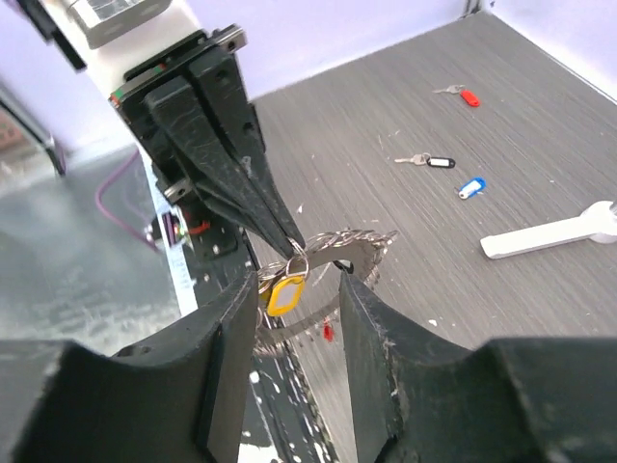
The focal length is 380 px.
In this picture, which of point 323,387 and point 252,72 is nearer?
point 323,387

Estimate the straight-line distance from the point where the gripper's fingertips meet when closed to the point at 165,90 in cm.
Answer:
11.2

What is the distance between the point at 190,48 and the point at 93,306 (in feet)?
1.78

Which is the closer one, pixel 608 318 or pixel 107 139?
pixel 608 318

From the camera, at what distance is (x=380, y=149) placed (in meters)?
0.69

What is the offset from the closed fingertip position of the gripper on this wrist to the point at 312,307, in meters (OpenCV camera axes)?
(0.016, 0.087, 0.407)

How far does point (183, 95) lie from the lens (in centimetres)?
18.2

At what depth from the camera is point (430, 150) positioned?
675 millimetres

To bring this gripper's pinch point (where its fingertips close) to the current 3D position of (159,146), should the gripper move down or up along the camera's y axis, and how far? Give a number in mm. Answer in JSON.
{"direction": "up", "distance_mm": 68}

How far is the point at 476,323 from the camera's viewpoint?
511 mm

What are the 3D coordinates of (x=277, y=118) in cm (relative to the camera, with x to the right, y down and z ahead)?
(-5.3, -24.2, 77.6)

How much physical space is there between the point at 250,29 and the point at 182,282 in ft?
1.72

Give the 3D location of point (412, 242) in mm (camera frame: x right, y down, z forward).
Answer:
(169, 10, 587)

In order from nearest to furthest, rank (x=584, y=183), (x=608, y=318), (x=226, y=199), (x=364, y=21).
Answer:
1. (x=226, y=199)
2. (x=608, y=318)
3. (x=584, y=183)
4. (x=364, y=21)

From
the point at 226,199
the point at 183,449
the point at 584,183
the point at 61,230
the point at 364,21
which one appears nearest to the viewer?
the point at 183,449

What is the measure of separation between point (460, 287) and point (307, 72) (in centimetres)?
61.4

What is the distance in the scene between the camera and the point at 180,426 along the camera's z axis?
0.06m

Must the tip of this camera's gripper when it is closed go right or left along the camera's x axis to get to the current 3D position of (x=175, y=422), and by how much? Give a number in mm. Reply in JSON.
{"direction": "left", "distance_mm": 18}

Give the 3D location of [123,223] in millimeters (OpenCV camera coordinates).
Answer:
(-326, -23, 685)

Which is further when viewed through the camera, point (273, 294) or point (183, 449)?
point (273, 294)

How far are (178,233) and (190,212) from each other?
0.05 meters

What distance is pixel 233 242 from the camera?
623 millimetres

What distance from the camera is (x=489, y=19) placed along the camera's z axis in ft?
2.77

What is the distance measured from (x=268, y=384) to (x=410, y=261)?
270mm

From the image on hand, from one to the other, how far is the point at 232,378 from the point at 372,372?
0.125ft

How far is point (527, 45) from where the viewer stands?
782mm

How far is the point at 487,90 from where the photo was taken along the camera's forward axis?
0.73 m
